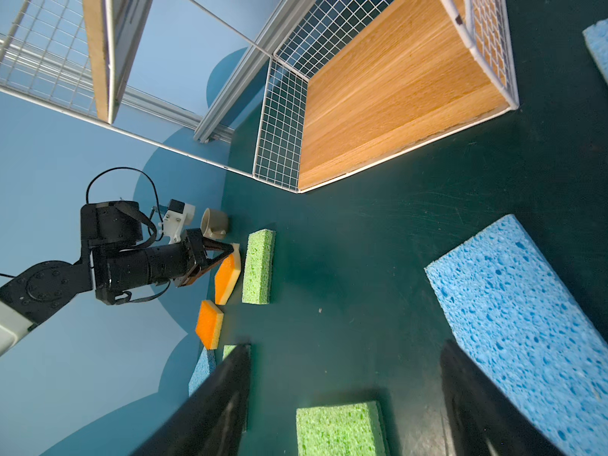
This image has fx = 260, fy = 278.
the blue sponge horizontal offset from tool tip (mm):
117 right
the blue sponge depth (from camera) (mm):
153
